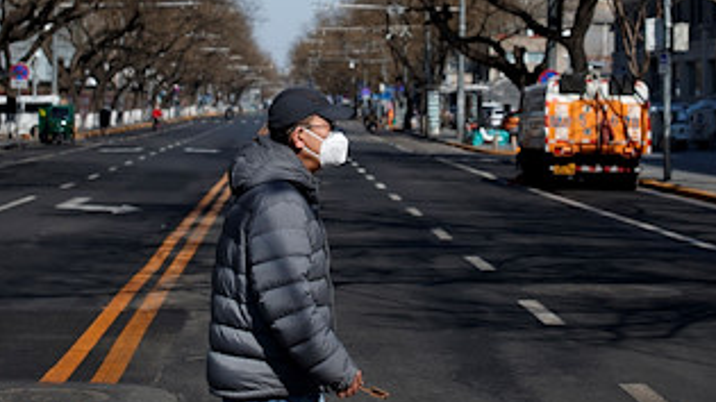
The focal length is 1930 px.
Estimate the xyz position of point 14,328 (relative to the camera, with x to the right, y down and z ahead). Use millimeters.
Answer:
(-2535, 939, 14193)

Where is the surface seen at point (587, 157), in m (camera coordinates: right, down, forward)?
(4.58, -0.86, 38.83)

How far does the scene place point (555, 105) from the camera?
1516 inches

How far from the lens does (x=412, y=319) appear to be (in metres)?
15.0

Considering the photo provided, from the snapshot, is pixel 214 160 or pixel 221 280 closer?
pixel 221 280

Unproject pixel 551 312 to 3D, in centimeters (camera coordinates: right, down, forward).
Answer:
(156, 90, 1569)

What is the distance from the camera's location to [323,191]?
118 feet

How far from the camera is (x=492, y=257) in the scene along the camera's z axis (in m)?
21.3

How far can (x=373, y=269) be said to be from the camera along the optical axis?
64.5 feet

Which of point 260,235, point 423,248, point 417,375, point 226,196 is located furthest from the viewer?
point 226,196

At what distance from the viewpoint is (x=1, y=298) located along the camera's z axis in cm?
1626

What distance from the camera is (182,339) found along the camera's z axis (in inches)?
533

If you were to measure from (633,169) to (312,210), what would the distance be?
34.0m

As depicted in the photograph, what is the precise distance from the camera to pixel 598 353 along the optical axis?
1308 cm

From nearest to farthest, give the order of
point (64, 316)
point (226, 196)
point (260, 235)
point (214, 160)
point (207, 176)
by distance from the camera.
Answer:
point (260, 235) → point (64, 316) → point (226, 196) → point (207, 176) → point (214, 160)

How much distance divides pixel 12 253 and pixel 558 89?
21028 millimetres

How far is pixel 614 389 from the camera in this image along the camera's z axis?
37.2 feet

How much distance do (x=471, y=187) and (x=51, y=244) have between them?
18.2 m

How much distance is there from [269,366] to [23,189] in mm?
31550

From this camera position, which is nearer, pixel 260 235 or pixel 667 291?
pixel 260 235

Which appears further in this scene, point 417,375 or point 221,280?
point 417,375

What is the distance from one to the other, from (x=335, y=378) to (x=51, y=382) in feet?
19.7

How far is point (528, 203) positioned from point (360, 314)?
61.2 ft
